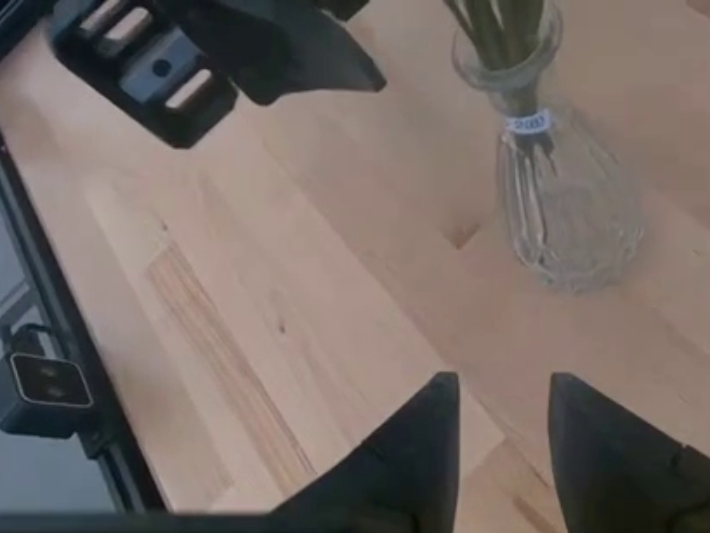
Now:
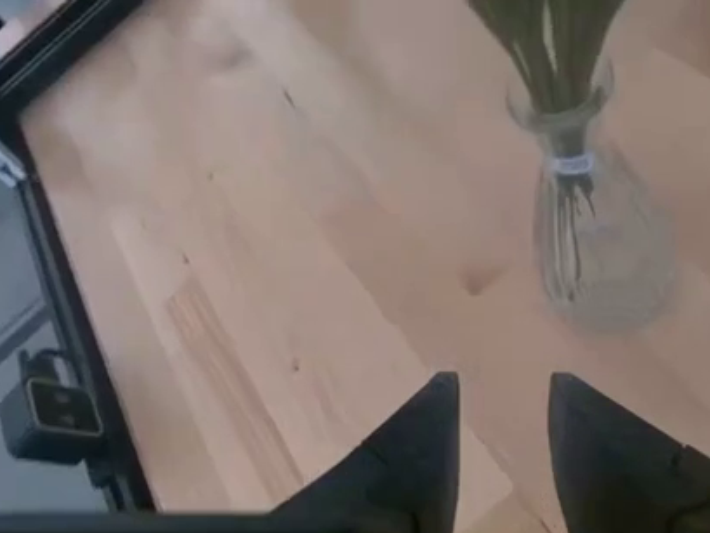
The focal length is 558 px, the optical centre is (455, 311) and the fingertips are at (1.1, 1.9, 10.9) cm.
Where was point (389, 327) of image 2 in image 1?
[374, 284]
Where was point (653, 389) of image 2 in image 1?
[641, 340]
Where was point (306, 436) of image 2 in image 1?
[294, 394]
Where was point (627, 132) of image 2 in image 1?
[588, 73]
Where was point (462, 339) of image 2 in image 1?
[450, 296]
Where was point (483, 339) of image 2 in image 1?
[469, 295]
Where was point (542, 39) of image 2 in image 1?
out of view
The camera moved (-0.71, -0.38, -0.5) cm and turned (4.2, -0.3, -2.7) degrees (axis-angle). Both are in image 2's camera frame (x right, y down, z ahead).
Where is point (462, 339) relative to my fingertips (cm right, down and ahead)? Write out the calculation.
Match in image 1: (450, 296)
Lens distortion: small
Corrected for the turn = (450, 296) rotated by (-4.2, 0.3, 2.7) degrees = (453, 337)
Shift in x = 453 − 462 = -9 px, too small to triangulate
Depth ≈ 31.6 cm
Right of the camera = (x − centre x) × depth ÷ focal length = (462 − 455) × 31.6 ÷ 558 = 0.4 cm
Down from the camera = (y − centre y) × depth ÷ focal length = (339 − 311) × 31.6 ÷ 558 = 1.6 cm
Offset = (right, down, depth) − fingertips = (0.4, 1.6, 31.6) − (1.1, 1.9, 10.9) = (-0.7, -0.3, 20.7) cm
Between the fingers? no
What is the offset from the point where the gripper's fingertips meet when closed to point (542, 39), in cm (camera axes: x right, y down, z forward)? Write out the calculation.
Match in image 1: out of view, so can't triangulate
Depth ≈ 16.0 cm
Right of the camera = (x − centre x) × depth ÷ focal length = (542 − 455) × 16.0 ÷ 558 = 2.5 cm
Down from the camera = (y − centre y) × depth ÷ focal length = (39 − 311) × 16.0 ÷ 558 = -7.8 cm
Offset = (right, down, depth) − fingertips = (2.5, -7.8, 16.0) − (1.1, 1.9, 10.9) = (1.4, -9.7, 5.1) cm
Between the fingers? no
